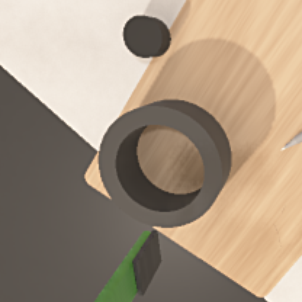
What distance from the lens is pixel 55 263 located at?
1587mm

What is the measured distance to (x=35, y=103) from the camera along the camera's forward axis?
1.46m

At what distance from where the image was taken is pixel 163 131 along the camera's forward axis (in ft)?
1.33

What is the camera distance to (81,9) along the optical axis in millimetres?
406
